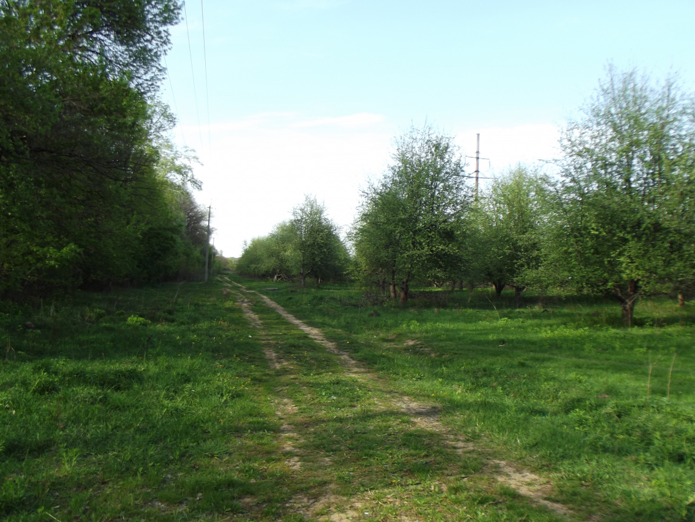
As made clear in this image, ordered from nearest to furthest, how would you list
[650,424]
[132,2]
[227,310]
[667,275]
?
[650,424]
[132,2]
[667,275]
[227,310]

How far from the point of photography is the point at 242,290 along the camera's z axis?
132ft

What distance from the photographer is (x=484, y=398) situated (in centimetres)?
800

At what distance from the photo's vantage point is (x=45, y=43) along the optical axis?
34.5 ft

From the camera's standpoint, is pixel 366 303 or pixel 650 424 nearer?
pixel 650 424

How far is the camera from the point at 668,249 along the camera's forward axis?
14.7 m

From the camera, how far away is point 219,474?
188 inches

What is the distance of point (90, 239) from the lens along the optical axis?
1518 cm

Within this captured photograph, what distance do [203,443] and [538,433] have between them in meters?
4.43

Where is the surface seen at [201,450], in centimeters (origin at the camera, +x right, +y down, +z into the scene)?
(-176, 228, 540)

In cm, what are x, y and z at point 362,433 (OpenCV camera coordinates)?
(21, 236, 614)

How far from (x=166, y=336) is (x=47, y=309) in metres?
5.64

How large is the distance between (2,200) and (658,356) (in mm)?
15655

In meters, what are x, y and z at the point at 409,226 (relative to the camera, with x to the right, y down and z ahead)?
(3.10, -1.72, 22.60)

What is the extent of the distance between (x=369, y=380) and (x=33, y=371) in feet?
20.3

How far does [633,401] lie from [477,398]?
239cm

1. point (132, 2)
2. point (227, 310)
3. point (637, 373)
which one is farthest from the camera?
point (227, 310)

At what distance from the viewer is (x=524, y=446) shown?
228 inches

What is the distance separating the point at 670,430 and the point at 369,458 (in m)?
4.09

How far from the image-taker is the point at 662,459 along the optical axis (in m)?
5.39

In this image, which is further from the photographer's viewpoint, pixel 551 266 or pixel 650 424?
pixel 551 266

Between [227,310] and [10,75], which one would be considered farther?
[227,310]

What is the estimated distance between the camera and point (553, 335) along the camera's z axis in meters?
14.3
